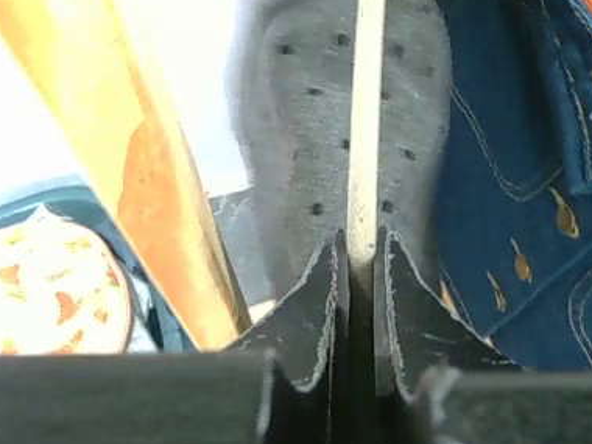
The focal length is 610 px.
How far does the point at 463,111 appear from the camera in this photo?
1.291 ft

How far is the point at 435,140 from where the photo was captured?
0.204 m

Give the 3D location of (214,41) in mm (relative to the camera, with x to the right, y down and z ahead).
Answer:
(-66, -147, 495)

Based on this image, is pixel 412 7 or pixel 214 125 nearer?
pixel 412 7

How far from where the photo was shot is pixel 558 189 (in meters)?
0.317

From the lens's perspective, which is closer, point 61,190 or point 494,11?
point 494,11

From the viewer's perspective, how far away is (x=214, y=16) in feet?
1.546

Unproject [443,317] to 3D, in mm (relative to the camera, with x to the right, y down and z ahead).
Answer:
(22, 14, 92)

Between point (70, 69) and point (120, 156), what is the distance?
0.083 feet

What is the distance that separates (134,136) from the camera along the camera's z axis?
11.6 cm

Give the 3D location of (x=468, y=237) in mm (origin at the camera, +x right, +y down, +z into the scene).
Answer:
(133, 12, 464)

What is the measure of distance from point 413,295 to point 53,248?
496mm

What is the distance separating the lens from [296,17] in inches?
8.59

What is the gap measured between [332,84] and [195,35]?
0.310 meters

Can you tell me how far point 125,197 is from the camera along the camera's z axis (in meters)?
0.131

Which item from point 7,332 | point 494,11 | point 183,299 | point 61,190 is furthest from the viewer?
point 61,190

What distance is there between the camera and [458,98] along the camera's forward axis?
0.392 meters

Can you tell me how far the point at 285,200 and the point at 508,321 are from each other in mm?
303

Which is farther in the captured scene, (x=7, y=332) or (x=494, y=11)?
(x=7, y=332)

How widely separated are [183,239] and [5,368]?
4.49 inches

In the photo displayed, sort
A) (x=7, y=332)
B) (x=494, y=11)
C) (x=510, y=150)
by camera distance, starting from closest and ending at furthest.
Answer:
(x=494, y=11) → (x=510, y=150) → (x=7, y=332)

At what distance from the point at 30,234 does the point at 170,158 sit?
1.541 ft

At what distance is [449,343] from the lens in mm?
83
